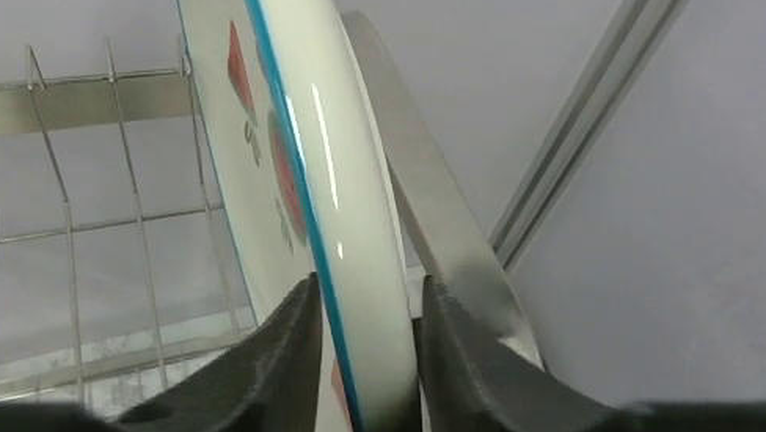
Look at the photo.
Query: Moving the dish rack at x=16, y=233 toward the white plate at x=299, y=161: is that a move to the left or to the right in this view?
(A) left (B) right
Result: (B)
Query: Hey, if I nudge the gripper 300 mm forward, are the fingertips going to end up short of the dish rack at x=16, y=233?
(A) No (B) Yes
Result: (A)
Query: If the white plate at x=299, y=161 is the reference, is the dish rack at x=16, y=233 closer to the camera or farther away?
(A) farther (B) closer
Result: (A)
Query: Which way, up or down in the image, would the white plate at x=299, y=161 have to slide to end up at the dish rack at x=16, y=233?
(A) up (B) down
Result: (B)
